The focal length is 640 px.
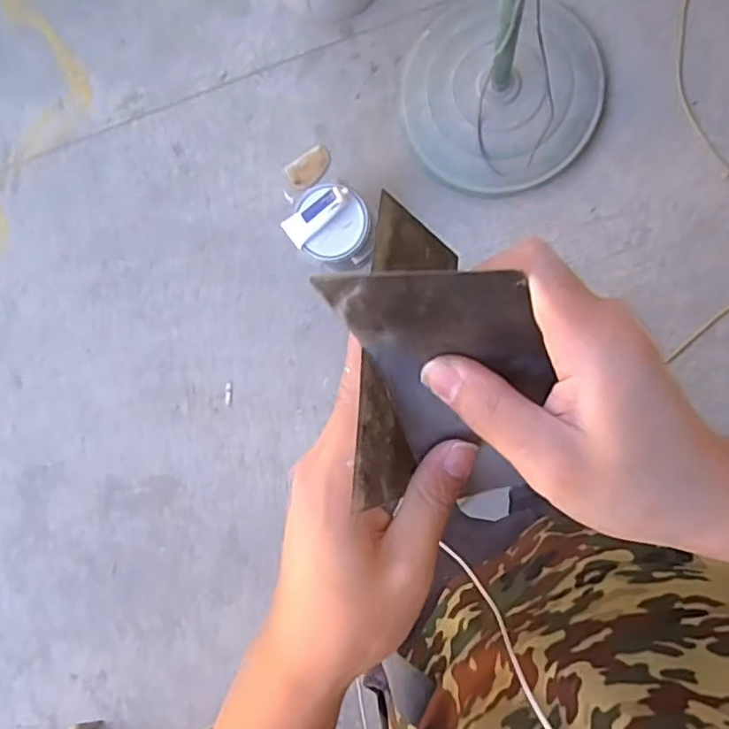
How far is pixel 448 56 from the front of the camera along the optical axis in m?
1.28

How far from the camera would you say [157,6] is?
138.3 centimetres

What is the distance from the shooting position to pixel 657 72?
125.6 cm

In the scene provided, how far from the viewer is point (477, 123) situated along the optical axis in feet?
4.09

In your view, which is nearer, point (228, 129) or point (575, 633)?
point (575, 633)

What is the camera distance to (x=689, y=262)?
123.8 centimetres

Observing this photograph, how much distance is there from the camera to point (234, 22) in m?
1.40

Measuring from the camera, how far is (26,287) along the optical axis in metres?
1.41

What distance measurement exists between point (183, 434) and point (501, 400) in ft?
4.11

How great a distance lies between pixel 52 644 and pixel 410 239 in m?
1.50

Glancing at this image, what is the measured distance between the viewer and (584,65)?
4.110 feet

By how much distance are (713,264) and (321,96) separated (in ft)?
2.80

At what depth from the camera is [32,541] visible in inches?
56.19

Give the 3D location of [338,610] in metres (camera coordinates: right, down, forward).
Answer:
(-0.011, 0.099, 0.259)

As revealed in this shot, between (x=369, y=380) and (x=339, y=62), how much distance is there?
1267 mm

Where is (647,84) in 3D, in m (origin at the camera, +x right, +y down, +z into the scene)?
(0.557, -0.552, 1.260)

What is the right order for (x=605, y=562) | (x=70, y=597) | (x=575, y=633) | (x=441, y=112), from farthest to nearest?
(x=70, y=597) > (x=441, y=112) > (x=605, y=562) > (x=575, y=633)

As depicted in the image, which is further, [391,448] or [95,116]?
[95,116]

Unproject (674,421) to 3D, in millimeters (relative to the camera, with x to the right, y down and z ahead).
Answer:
(109, 20, 224)

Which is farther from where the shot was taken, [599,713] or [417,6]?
[417,6]

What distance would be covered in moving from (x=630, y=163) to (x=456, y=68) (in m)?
0.40

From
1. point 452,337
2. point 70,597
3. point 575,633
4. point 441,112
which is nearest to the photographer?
point 452,337

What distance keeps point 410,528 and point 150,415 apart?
4.047ft
